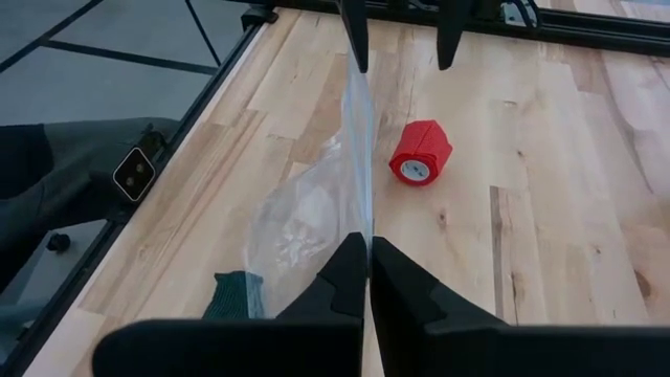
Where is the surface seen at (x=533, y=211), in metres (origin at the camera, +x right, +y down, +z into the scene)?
(0.208, 0.021, 0.356)

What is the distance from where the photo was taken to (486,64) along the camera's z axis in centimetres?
50.8

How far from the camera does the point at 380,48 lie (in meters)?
0.53

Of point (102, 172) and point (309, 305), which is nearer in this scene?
point (309, 305)

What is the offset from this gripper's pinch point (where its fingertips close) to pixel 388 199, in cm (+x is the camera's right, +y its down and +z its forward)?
(4.5, -0.9, 25.3)

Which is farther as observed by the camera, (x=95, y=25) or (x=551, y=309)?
(x=95, y=25)

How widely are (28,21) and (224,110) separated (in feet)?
8.54

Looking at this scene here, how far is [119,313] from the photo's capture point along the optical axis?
289 mm

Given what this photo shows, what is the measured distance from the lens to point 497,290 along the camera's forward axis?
1.002ft

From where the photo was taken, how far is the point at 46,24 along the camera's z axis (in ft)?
6.83

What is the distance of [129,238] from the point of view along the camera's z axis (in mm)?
331

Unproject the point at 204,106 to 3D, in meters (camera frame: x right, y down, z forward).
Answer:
(-0.174, -0.112, 0.446)

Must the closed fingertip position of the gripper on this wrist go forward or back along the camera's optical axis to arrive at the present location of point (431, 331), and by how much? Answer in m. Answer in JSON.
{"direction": "back", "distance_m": 0.053}

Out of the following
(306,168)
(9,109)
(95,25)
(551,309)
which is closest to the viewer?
(551,309)

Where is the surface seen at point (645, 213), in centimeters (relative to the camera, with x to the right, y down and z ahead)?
(32.8, 2.4, 35.6)

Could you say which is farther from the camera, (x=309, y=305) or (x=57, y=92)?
(x=57, y=92)

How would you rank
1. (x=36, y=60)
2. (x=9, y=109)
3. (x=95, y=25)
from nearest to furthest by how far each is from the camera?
(x=9, y=109) → (x=36, y=60) → (x=95, y=25)

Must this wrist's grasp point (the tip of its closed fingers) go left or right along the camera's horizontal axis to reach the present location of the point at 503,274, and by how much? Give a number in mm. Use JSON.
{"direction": "right", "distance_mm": 145}

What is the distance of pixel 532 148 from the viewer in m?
0.41

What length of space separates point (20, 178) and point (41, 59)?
6.699ft

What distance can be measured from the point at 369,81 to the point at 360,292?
0.45m

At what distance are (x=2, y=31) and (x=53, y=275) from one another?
1.85 m

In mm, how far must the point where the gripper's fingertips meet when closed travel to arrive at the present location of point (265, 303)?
207

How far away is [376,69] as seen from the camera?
497 millimetres

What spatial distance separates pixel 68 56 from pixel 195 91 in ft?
2.80

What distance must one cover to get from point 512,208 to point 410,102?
191mm

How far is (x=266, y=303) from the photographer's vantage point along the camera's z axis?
287mm
